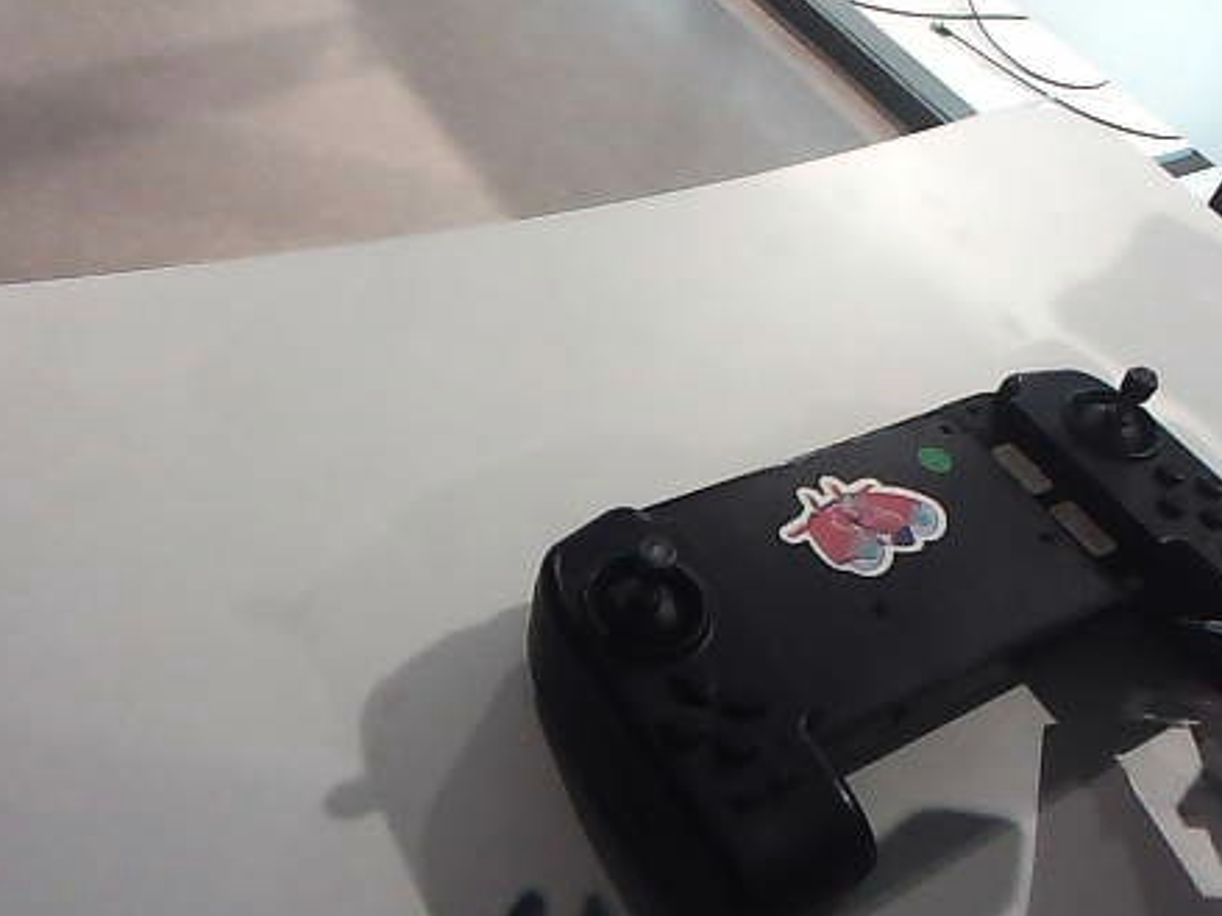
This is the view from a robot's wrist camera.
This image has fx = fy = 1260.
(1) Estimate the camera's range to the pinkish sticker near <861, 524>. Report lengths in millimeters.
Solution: About 346 millimeters.
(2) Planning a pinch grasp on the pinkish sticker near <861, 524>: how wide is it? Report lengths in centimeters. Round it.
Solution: I'd say 4 centimeters.
